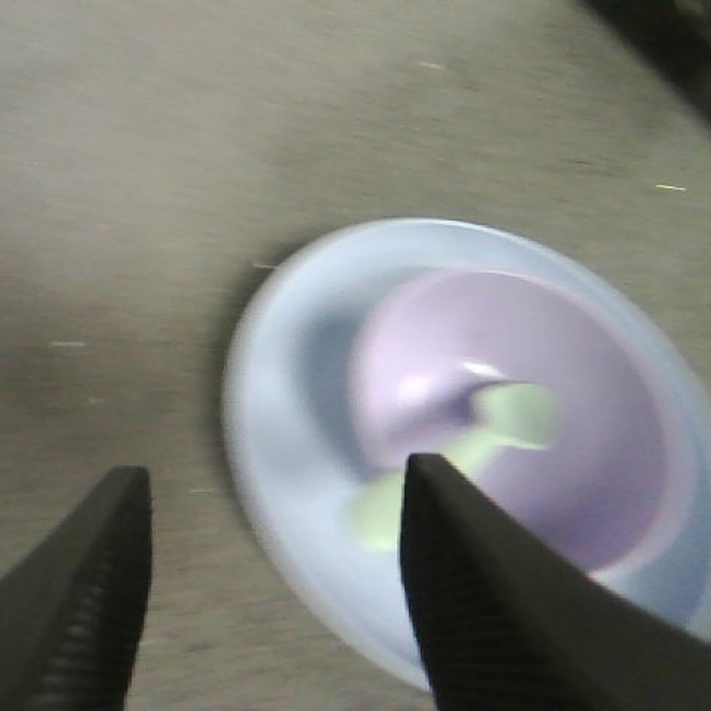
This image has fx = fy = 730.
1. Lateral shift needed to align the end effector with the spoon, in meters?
Maybe 0.117 meters to the right.
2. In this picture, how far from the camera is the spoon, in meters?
0.345 meters.
